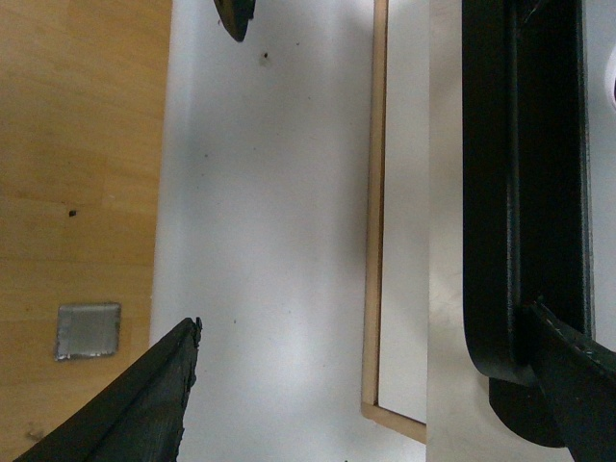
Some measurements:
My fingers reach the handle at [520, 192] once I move 1.7 inches to the right, 1.3 inches up and 0.4 inches forward.
